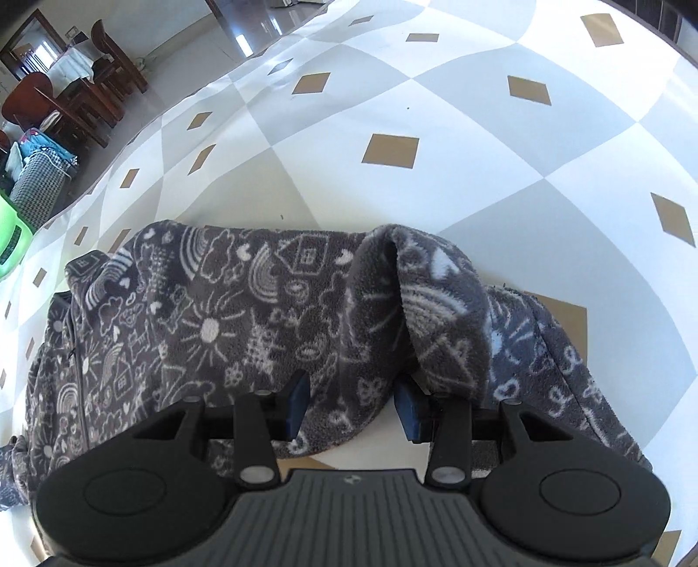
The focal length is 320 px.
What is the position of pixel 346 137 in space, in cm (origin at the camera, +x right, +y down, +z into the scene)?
(-0.5, -15.2, 27.1)

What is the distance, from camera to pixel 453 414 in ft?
0.27

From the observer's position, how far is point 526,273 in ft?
0.58

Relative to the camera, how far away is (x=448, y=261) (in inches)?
3.89

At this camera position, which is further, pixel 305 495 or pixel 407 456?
pixel 407 456

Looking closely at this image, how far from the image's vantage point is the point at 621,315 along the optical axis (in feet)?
0.49

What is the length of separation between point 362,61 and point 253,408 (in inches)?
16.46

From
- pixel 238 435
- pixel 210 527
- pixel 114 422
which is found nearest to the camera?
pixel 210 527

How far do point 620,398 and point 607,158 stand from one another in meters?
0.20

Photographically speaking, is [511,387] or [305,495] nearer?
[305,495]

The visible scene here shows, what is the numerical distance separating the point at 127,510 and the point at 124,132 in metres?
2.23

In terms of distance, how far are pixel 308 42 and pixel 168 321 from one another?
1.823 ft

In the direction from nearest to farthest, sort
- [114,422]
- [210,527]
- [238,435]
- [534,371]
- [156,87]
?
1. [210,527]
2. [238,435]
3. [534,371]
4. [114,422]
5. [156,87]

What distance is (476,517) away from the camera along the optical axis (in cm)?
4.4

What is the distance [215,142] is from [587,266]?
419 mm

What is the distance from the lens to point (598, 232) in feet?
0.57

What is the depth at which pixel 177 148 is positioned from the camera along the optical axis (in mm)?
441

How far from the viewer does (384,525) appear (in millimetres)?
44

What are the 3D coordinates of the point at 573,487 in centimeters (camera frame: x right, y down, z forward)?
(4.3, 3.6, 4.5)

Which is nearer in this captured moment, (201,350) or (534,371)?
(534,371)

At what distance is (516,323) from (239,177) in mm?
273

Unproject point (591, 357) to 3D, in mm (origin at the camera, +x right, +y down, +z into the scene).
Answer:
(137, 31, 147)

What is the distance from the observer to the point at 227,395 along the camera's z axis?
17.4 cm
